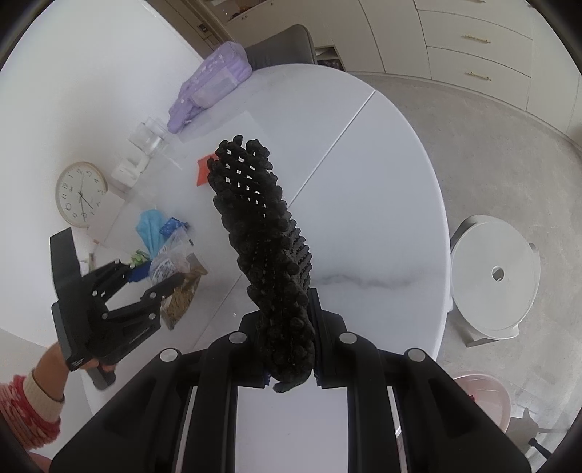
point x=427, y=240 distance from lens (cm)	17.3
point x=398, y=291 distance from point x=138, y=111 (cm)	98.1
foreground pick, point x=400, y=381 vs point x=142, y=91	point x=400, y=381
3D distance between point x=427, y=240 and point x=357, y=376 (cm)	15.9
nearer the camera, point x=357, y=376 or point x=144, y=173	point x=357, y=376
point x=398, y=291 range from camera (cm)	17.0
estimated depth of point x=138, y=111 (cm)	61.7
